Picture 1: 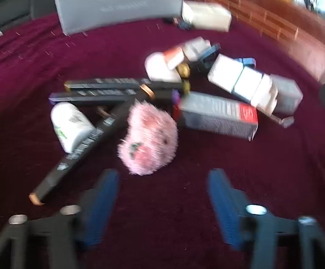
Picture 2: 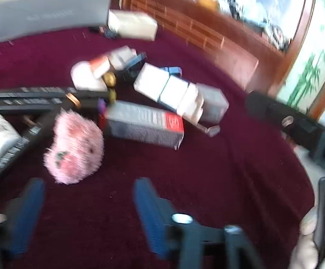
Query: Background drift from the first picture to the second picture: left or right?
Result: left
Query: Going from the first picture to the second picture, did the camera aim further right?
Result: yes
